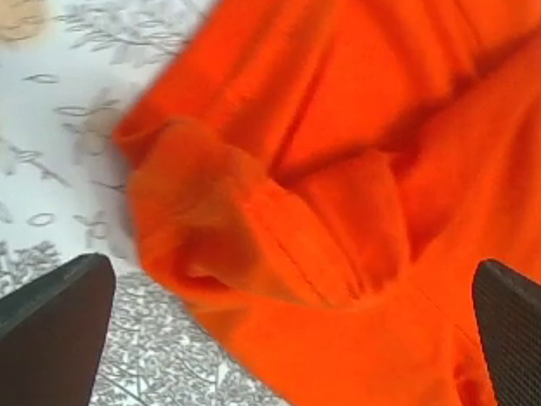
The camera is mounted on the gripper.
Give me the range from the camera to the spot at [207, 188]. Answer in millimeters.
It's roughly 193mm from the lens.
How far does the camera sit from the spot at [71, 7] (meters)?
The camera is 0.207m from the spot at [71, 7].
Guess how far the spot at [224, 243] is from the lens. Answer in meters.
Roughly 0.205m from the viewpoint.
